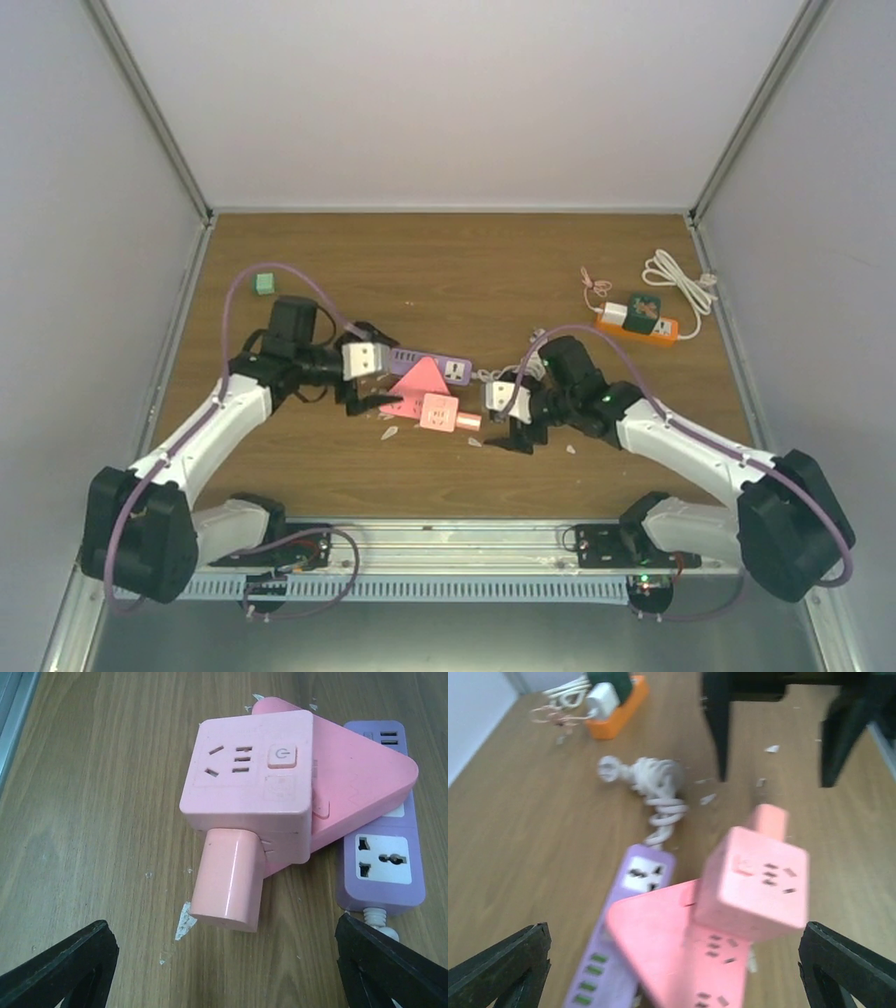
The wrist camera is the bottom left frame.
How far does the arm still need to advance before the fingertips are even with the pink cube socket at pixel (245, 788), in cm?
That'd be 4.8 cm.
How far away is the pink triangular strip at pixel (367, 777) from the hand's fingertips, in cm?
Distance is 14.4 cm.
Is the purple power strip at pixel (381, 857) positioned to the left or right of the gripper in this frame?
Pretty sure it's right.
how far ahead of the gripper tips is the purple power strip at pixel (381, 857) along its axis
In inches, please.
Around 3.7 in to go.
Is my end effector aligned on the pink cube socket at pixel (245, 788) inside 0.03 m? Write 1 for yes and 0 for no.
0
